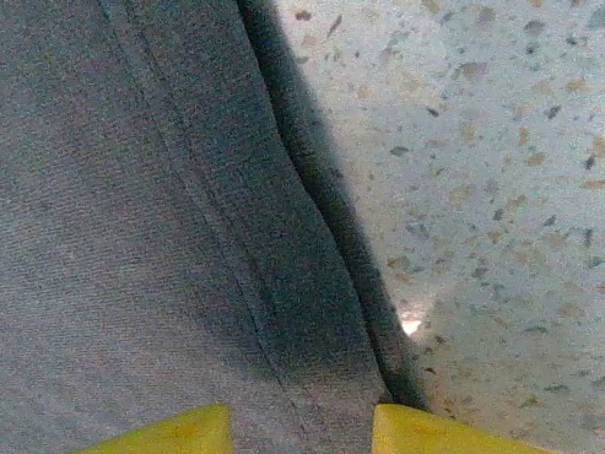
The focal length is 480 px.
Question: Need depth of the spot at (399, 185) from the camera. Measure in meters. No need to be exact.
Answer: Approximately 0.08 m.

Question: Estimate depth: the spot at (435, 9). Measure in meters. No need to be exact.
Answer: It's roughly 0.06 m from the lens.

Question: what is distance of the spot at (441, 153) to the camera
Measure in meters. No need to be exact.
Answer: Around 0.07 m.

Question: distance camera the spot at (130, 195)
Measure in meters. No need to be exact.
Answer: It's roughly 0.09 m from the lens.

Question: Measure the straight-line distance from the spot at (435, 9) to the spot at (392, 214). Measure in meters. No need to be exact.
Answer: About 0.03 m.

